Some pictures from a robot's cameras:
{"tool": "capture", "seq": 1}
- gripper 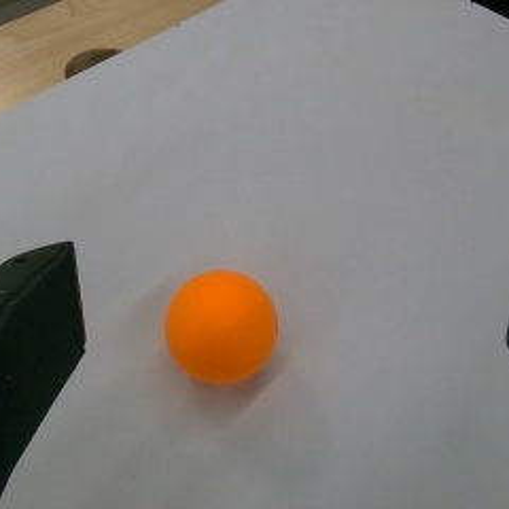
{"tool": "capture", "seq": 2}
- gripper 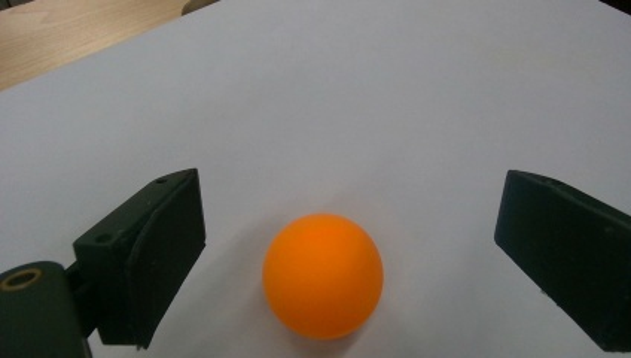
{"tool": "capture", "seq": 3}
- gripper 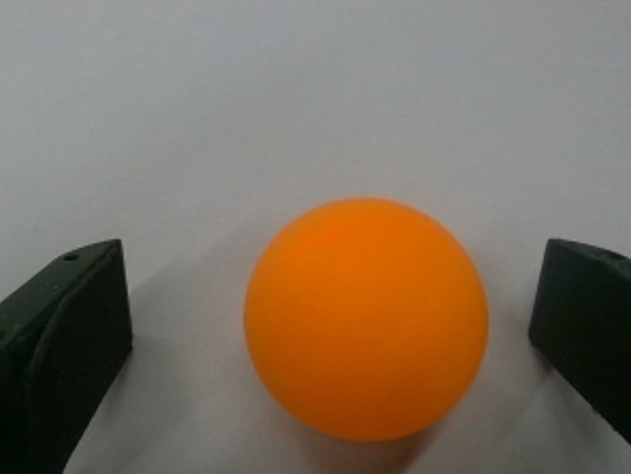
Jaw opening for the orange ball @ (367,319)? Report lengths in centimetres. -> About 3.8 centimeters
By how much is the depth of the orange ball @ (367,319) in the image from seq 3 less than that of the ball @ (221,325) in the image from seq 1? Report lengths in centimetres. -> 8.5 centimeters
